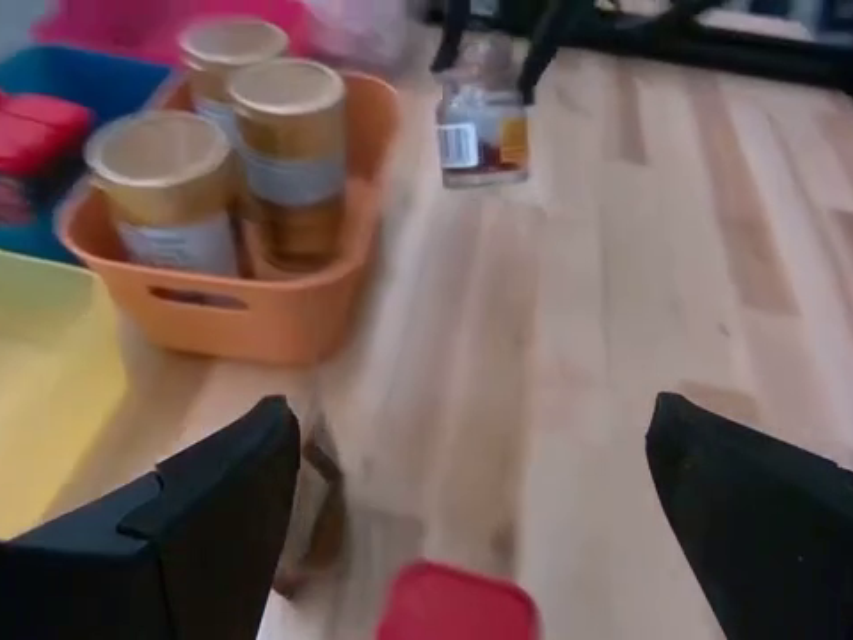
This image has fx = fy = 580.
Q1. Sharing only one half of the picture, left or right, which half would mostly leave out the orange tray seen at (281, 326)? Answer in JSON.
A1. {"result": "right"}

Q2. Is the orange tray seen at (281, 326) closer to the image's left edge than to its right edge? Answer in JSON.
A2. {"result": "yes"}

